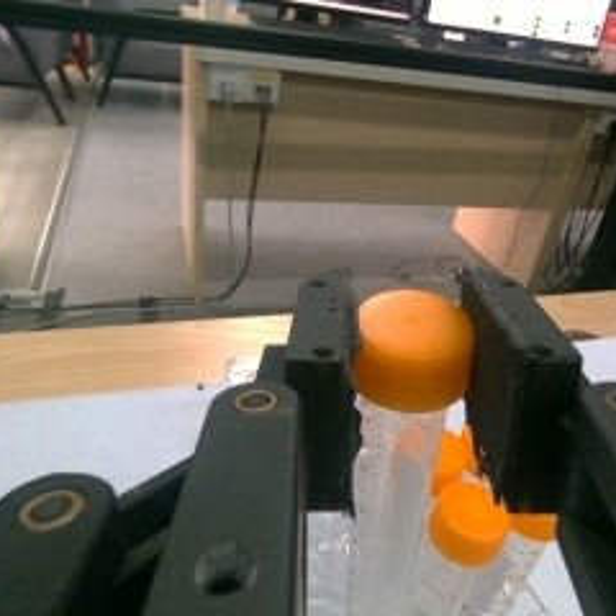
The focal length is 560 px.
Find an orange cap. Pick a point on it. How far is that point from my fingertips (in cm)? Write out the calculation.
Where the fingertips would meet: at (398, 317), depth ≈ 11.2 cm
Orange cap: at (411, 368), depth ≈ 9.6 cm
Ahead = object depth − fingertip depth = 9.6 − 11.2 = -1.6 cm
Right of the fingertips ≈ 0.1 cm
Down from the fingertips ≈ 0.8 cm
Total distance = √(ahead² + right² + down²) = √((-1.6)² + 0.1² + 0.8²) = 1.8 cm
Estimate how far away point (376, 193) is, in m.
1.611
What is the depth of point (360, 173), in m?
1.561
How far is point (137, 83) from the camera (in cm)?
387.3
